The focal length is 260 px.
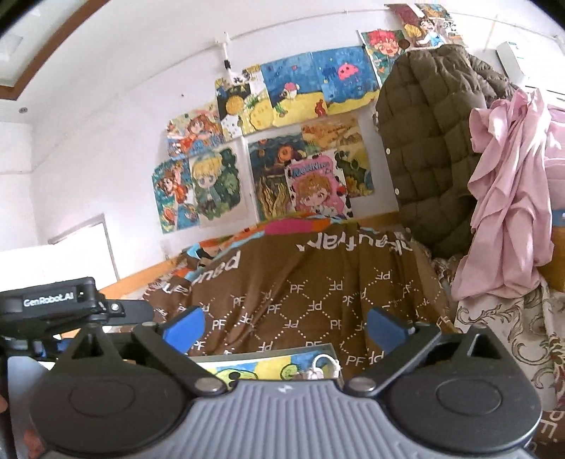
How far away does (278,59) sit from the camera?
1062 millimetres

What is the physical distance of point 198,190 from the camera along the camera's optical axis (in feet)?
4.10

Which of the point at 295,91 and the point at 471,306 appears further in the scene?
the point at 295,91

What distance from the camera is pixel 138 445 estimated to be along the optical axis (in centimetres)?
3.2

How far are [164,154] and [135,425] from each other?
4.823ft

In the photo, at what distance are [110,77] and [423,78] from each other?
190.2 cm

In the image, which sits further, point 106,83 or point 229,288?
point 106,83

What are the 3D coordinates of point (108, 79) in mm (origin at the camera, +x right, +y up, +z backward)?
(-1258, 1179, -1249)

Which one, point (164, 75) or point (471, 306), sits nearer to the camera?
point (471, 306)

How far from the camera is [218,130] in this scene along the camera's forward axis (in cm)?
117.4

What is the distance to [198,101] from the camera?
1.17m

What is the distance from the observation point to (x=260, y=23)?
1026 mm

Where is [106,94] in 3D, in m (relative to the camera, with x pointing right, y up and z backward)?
(-1.253, 1.059, -1.273)

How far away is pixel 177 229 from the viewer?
130.9 cm

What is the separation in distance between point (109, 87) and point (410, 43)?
6.199 ft

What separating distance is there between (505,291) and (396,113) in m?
0.63

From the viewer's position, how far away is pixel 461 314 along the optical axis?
0.39m

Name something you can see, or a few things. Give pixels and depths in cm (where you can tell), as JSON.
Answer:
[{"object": "olive quilted puffer jacket", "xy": [430, 148], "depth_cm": 63.3}, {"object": "crumpled pale pink garment", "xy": [509, 197]}]
